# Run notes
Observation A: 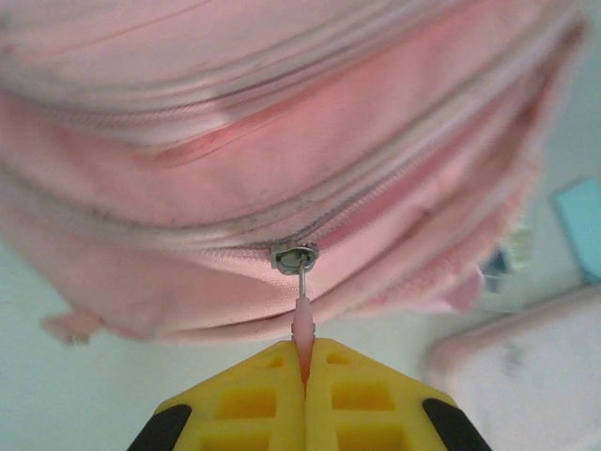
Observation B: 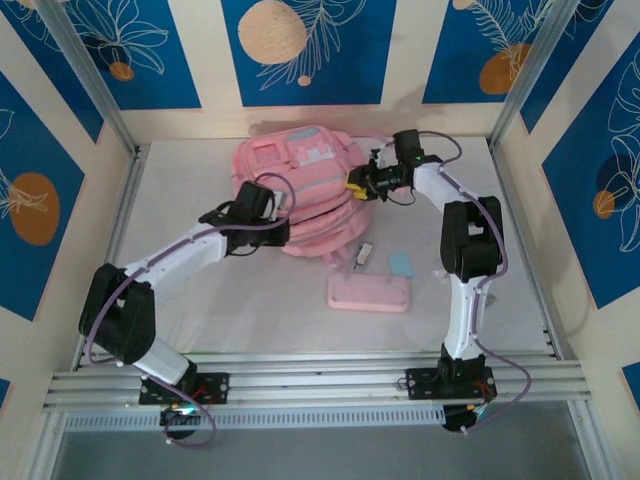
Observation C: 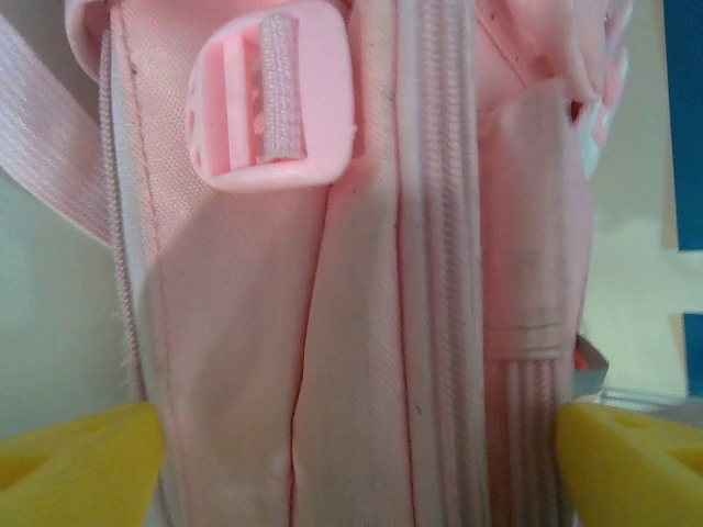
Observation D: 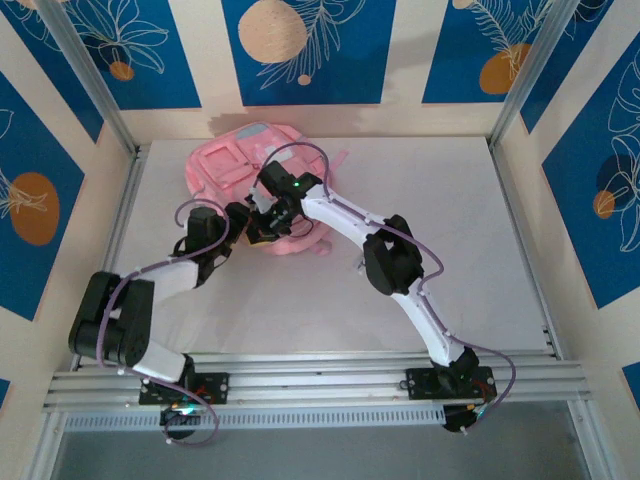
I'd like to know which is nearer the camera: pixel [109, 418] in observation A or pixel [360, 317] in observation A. Pixel [109, 418] in observation A.
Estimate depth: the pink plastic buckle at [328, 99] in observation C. Roughly 7.4 centimetres.
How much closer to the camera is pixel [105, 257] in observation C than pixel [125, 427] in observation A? 5.2 centimetres.
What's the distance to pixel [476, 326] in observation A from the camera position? Roughly 24.9 centimetres.
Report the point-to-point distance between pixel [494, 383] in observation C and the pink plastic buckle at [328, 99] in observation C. Roughly 6.4 centimetres.
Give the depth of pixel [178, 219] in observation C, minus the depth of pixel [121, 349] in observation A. -9.3 centimetres.
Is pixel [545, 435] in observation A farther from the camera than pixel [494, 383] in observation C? Yes.
